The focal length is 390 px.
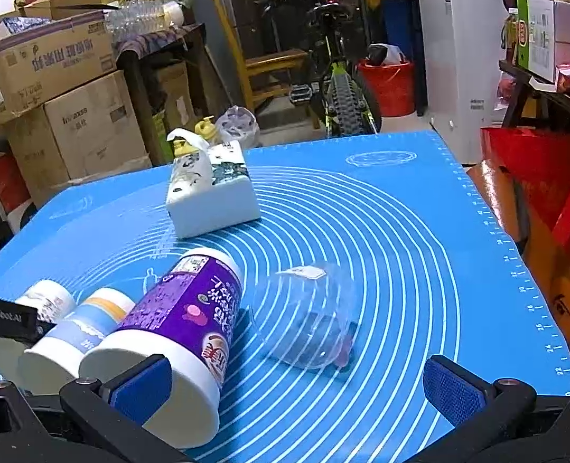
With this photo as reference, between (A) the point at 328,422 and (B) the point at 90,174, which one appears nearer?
(A) the point at 328,422

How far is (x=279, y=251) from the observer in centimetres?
35.7

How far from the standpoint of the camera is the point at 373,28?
227.6cm

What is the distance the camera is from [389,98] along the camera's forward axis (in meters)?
2.035

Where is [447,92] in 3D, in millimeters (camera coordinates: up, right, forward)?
(585, 656, 1458)

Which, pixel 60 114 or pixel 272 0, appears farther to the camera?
pixel 272 0

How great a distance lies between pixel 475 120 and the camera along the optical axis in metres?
1.335

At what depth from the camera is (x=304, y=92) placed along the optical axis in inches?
49.67

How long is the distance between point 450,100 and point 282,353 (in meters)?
1.498

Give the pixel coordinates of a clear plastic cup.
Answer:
[305,314]

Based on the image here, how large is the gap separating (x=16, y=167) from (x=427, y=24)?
1.769 metres

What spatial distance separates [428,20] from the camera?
153.6 cm

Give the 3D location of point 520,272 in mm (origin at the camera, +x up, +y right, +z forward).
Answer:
(-28, 183, 269)

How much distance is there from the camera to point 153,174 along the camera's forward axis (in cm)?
62.5

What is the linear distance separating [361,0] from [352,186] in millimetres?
2351

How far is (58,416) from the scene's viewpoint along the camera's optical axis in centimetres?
7.4

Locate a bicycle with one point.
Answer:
(336, 70)

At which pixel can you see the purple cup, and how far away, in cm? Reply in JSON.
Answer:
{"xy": [184, 324], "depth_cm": 20.1}

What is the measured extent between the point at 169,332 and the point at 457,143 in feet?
4.909

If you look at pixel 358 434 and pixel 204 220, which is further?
pixel 204 220
